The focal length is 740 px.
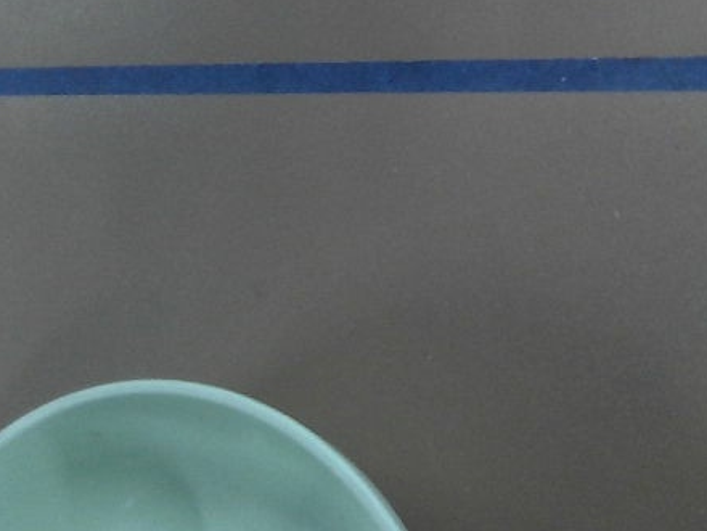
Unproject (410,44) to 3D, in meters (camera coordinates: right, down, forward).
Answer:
(0.017, -0.066, 0.222)

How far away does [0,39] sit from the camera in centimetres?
26.4

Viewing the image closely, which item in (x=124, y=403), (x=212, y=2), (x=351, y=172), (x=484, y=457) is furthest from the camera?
(x=212, y=2)

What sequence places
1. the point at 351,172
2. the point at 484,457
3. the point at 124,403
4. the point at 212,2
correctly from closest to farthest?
the point at 124,403, the point at 484,457, the point at 351,172, the point at 212,2

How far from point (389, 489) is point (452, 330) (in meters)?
0.047

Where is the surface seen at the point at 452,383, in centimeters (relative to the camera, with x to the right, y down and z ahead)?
(2.7, 3.2, 20.1)

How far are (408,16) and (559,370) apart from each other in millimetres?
113

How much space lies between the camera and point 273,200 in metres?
0.225

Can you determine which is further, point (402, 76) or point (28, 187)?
point (28, 187)

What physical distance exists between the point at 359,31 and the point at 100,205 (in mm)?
99

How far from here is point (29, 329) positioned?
241 millimetres

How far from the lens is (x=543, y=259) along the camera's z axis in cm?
20.0

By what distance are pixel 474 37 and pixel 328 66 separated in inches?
1.76

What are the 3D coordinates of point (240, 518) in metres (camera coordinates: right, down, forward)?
(-0.030, 0.068, 0.200)

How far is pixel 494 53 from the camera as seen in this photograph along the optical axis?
21.4 centimetres

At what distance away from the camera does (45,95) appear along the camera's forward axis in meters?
0.254

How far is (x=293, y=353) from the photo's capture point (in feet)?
0.706

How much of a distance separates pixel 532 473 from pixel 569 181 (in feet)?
0.260

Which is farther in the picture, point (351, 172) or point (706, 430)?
point (351, 172)

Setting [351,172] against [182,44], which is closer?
[351,172]

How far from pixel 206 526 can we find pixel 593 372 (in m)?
0.112

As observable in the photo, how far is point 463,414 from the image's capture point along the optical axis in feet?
0.653

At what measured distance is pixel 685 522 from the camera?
0.180m
